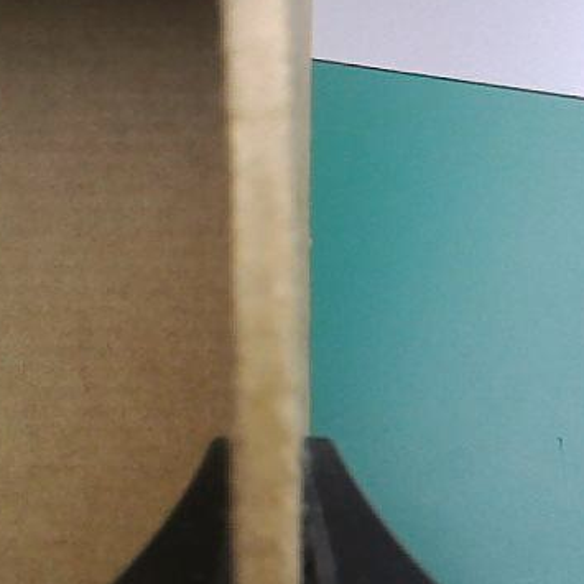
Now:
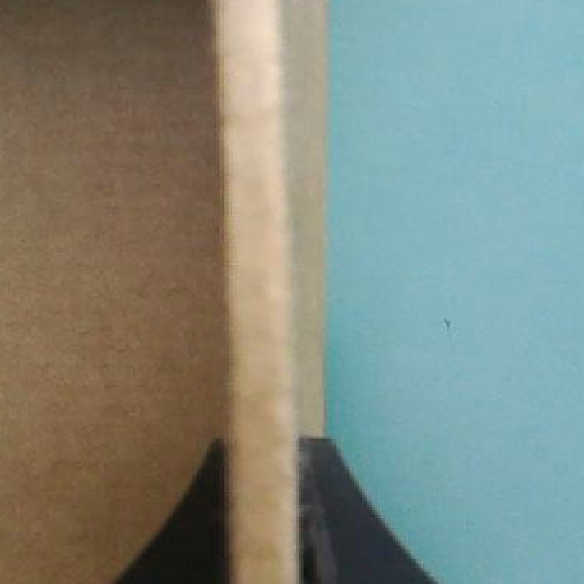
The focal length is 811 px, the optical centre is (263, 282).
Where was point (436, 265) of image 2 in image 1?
[544, 380]
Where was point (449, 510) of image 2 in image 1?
[539, 580]
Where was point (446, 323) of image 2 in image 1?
[549, 427]
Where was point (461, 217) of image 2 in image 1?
[568, 344]
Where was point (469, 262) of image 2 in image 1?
[572, 380]
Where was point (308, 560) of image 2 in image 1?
on the gripper
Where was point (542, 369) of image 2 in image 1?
out of view
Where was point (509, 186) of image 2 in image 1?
out of view
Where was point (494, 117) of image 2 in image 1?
out of view
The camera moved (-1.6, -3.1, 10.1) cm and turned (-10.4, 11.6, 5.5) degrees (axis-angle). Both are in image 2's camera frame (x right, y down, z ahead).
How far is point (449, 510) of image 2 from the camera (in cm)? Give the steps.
In image 1: (539, 580)
Lens distortion: small
Corrected for the turn = (539, 580) rotated by (10.4, -11.6, -5.5) degrees = (375, 394)
Parallax in y = 394 − 510 = -116 px
Pixels from centre = 394 − 282 = 112 px
Depth = (focal length × move down − pixels from centre × move ahead) / parallax = (811 × (-3.1) − 112 × 10.1) / (-116) = (-2514.1 − 1131.2) / (-116) = -3645.3 / (-116) = 31.4 cm
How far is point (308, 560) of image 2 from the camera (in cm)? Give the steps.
In image 1: it moves with the camera, so can't triangulate
Depth by eye ≈ 8.8 cm
